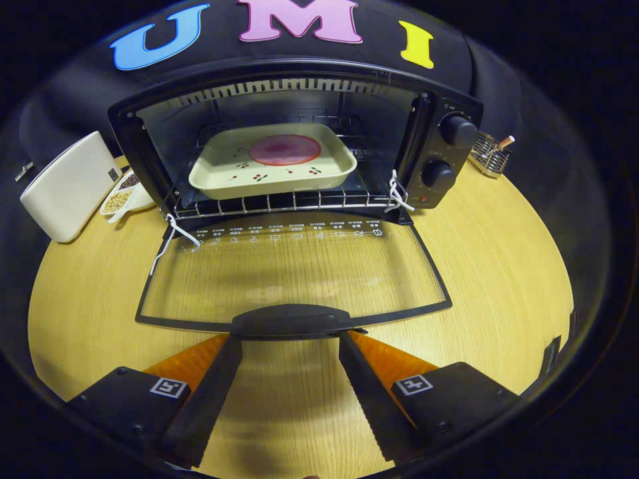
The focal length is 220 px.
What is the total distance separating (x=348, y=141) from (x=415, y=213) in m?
0.151

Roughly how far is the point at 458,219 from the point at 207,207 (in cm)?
33.9

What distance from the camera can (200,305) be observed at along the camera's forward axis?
172 mm

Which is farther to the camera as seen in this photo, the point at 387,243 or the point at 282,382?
the point at 387,243

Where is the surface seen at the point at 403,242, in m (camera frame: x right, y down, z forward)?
(0.096, 0.003, 0.235)

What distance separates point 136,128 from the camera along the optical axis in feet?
0.345

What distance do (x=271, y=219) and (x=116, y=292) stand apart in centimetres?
21.7

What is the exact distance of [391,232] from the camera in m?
0.241

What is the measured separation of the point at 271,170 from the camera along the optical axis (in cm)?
18.4

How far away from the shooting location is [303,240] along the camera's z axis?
0.224m

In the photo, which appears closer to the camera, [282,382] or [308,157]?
[282,382]

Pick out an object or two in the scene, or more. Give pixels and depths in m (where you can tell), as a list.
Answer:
- small wire rack (488,154)
- black toaster oven (442,133): 0.152 m
- white rounded box (69,186)

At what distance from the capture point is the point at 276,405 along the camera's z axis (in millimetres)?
123

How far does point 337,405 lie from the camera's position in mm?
127

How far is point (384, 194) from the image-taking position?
0.210 metres

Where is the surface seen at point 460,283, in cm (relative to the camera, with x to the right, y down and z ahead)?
(17.2, 5.6, 21.6)

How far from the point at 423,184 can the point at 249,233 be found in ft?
0.655
